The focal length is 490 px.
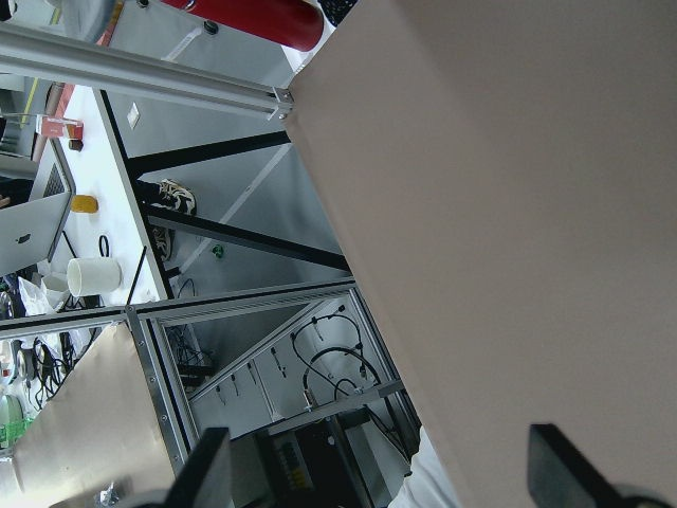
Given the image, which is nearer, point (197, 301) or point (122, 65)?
point (122, 65)

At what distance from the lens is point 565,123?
0.436 meters

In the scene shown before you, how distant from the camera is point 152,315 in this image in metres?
1.066

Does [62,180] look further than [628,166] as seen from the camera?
Yes

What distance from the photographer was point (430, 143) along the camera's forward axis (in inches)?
20.93

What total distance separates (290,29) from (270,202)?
138.8cm

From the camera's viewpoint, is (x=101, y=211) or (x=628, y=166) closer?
(x=628, y=166)

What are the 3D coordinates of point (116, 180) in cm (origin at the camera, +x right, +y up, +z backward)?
(-59.1, 19.0, -127.8)

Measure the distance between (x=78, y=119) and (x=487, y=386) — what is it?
1.441 m

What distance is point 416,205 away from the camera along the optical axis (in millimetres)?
544

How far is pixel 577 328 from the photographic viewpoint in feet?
1.417

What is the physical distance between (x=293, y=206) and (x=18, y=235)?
94.9cm

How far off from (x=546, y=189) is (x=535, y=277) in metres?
0.082

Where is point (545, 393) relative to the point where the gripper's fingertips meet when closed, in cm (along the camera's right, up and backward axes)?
(17.5, -7.1, -29.0)

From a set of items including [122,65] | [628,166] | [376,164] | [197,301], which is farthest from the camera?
[197,301]

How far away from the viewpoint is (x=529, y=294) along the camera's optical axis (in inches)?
18.12

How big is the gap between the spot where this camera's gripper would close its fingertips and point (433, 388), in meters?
0.391

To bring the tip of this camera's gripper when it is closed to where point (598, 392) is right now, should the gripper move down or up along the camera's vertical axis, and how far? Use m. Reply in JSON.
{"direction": "down", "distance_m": 0.061}

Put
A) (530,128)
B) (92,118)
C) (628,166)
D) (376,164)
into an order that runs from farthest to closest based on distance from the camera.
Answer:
(92,118) > (376,164) > (530,128) > (628,166)

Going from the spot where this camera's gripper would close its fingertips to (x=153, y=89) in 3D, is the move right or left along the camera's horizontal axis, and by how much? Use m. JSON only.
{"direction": "left", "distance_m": 0.219}

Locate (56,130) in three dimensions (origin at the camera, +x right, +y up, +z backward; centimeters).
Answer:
(-82.8, 35.4, -141.0)

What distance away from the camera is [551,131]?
0.445 meters

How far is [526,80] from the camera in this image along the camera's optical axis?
0.460 m

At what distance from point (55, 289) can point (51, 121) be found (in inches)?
19.09

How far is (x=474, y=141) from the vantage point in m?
0.496

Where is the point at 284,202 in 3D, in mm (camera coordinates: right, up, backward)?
(-245, 209, -2025)

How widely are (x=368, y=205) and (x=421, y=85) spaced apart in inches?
5.86
